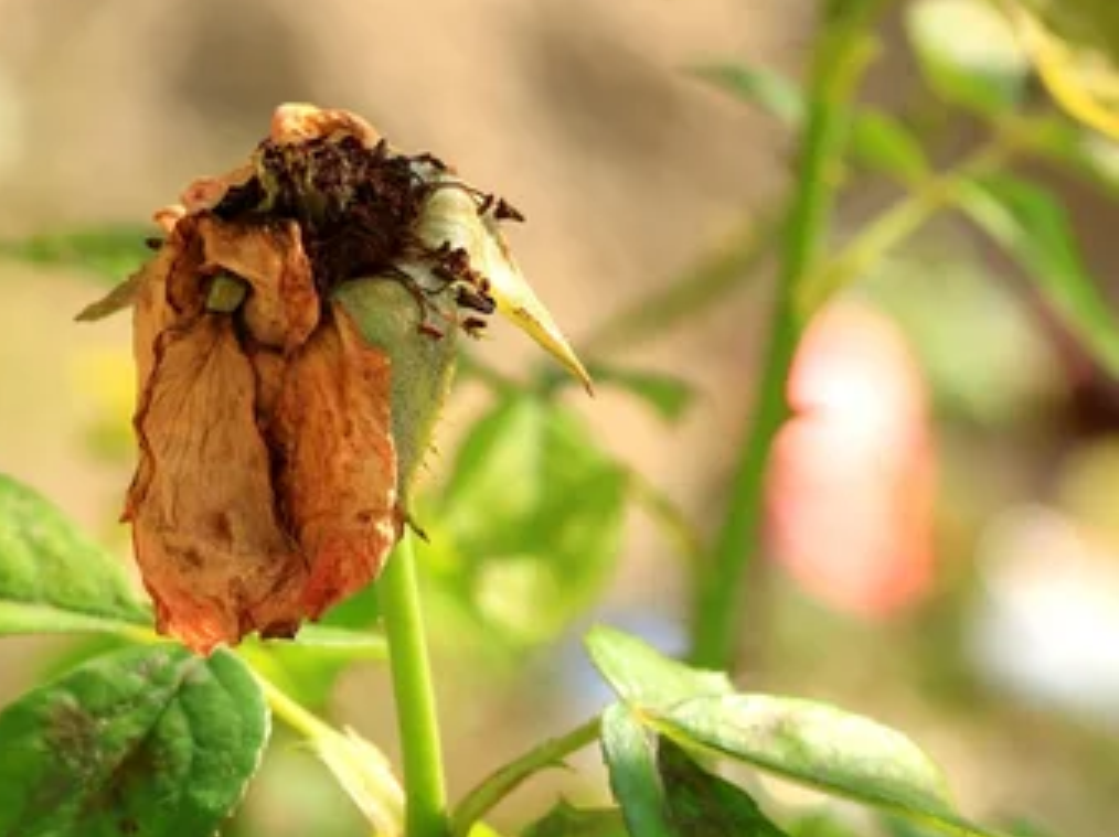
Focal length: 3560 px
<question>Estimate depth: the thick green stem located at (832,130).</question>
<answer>49.0 centimeters</answer>
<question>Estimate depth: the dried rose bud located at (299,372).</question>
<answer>32.6 centimeters</answer>
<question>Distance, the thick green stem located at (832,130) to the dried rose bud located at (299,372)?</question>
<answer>18.0 centimeters</answer>
